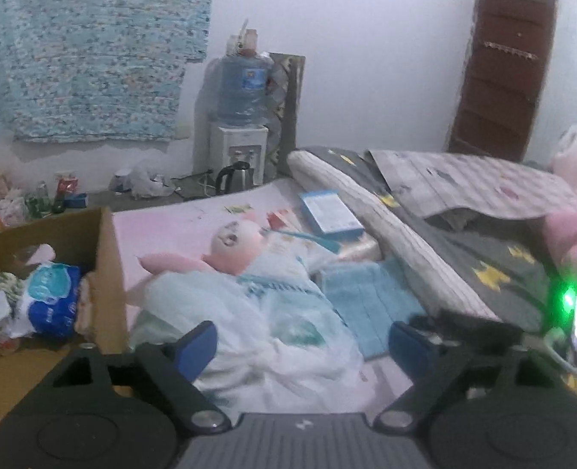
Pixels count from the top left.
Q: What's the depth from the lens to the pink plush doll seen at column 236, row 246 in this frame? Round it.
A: about 43 cm
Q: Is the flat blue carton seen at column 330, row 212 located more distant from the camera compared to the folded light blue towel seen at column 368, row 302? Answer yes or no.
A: yes
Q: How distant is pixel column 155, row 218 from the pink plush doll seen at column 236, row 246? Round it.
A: about 27 cm
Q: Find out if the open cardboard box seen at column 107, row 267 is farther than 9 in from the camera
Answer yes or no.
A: yes
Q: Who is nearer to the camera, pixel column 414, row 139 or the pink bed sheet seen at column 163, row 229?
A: the pink bed sheet seen at column 163, row 229
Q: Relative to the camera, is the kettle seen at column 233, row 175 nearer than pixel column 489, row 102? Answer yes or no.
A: yes
